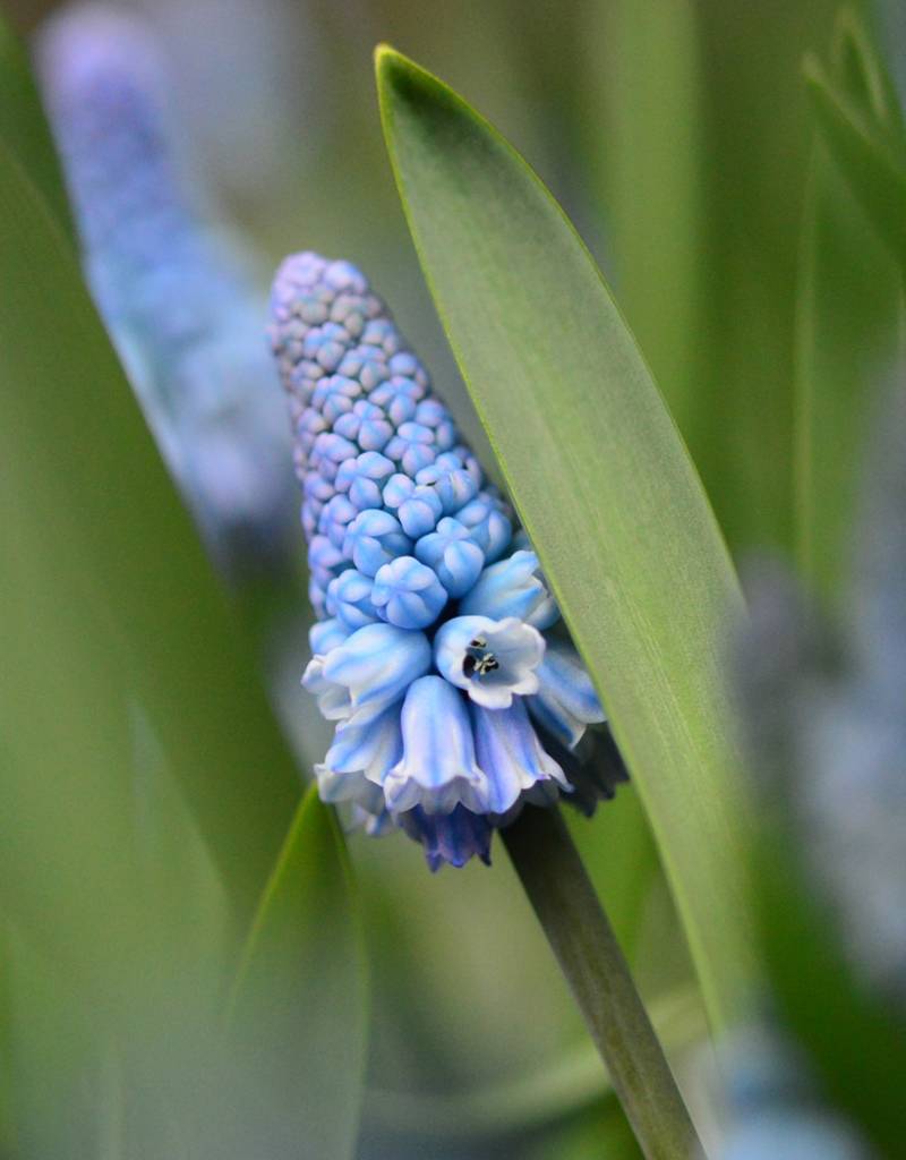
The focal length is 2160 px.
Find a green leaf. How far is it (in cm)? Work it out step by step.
Pixel: (592, 487)
Opposite edges: (384, 49), (732, 1009)
Apparent size = √((732 − 384)² + (1009 − 49)²) = 1021 px
Actual size ≈ 4.0 cm
Depth = focal length × actual size ÷ apparent size = 2160 × 4.0 ÷ 1021 = 8.5 cm
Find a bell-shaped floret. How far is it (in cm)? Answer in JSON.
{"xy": [435, 755], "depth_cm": 8.4}
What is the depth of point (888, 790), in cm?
6.8
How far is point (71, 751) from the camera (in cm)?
9.9
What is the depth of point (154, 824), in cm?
10.8
